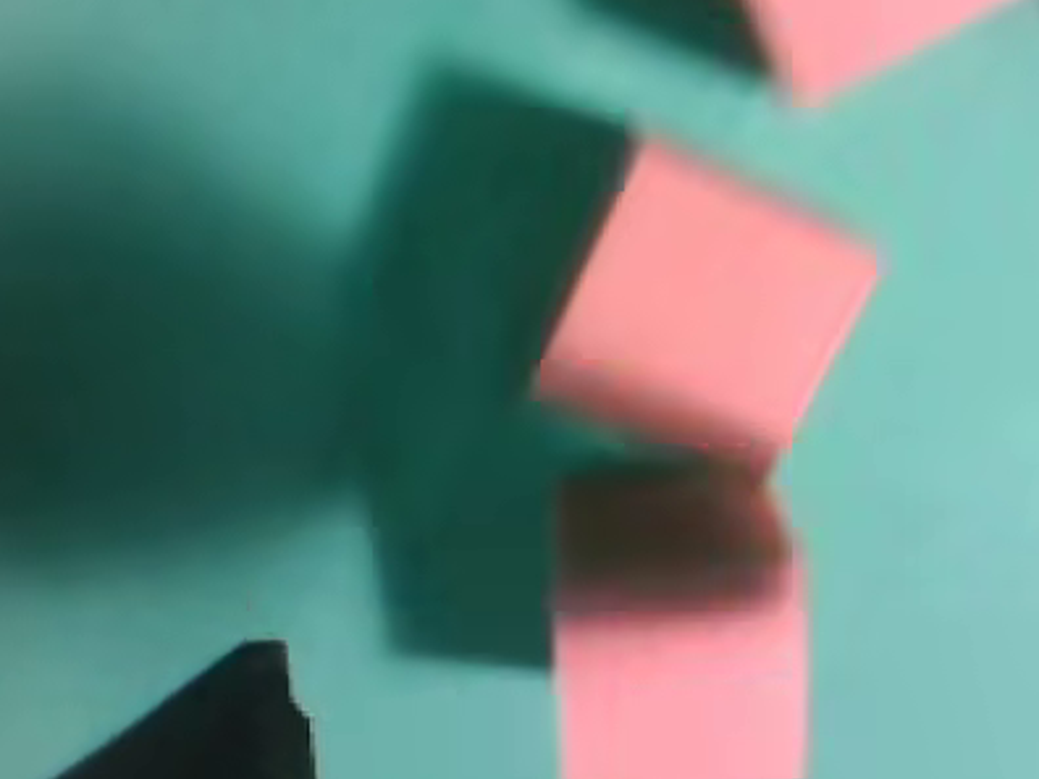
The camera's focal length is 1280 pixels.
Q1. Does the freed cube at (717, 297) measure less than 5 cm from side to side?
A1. yes

